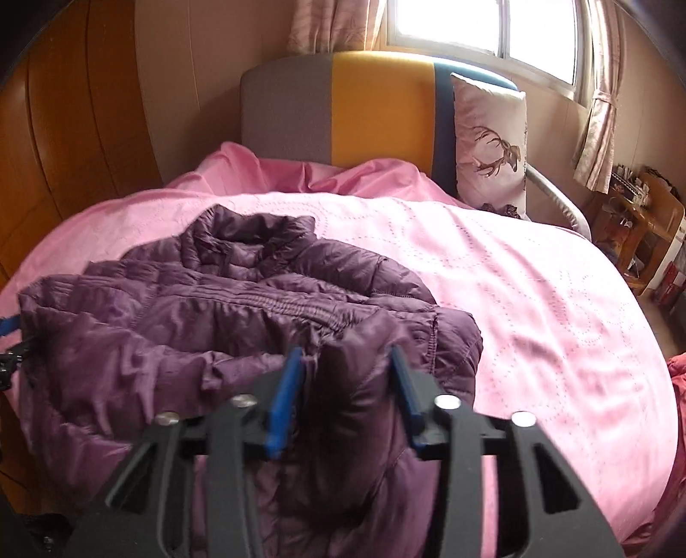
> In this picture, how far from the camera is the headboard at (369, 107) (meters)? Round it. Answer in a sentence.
The estimated depth of the headboard at (369, 107) from the camera is 0.81 meters.
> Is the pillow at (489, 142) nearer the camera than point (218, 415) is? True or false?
false
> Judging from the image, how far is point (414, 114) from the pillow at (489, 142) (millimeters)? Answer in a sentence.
distance from point (414, 114) to the pillow at (489, 142) is roughly 294 millimeters
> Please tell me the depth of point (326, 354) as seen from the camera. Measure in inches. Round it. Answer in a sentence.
The range from the camera to point (326, 354) is 4 inches.
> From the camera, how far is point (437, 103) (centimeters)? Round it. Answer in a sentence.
Point (437, 103) sits 76 centimeters from the camera.
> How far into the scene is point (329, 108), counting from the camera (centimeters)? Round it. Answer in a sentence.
The camera is separated from point (329, 108) by 82 centimeters.
